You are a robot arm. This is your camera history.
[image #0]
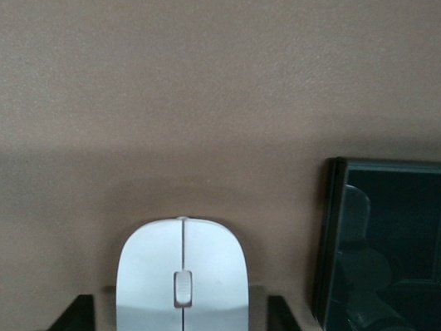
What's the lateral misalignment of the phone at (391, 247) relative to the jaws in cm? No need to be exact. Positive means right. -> +9
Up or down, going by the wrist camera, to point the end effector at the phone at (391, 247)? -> up
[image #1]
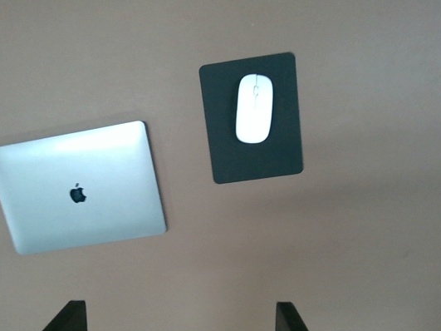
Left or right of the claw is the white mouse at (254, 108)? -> right
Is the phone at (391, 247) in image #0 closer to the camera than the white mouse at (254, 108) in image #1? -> Yes
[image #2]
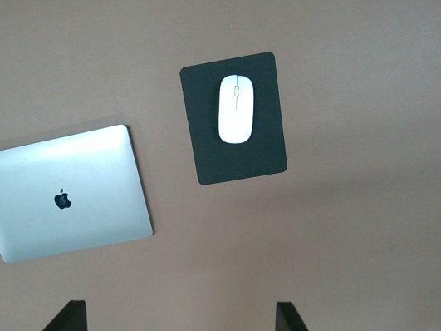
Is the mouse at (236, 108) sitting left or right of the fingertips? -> right
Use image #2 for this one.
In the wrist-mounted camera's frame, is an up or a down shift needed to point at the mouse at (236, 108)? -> up
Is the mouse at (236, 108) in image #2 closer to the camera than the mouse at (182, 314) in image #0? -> No
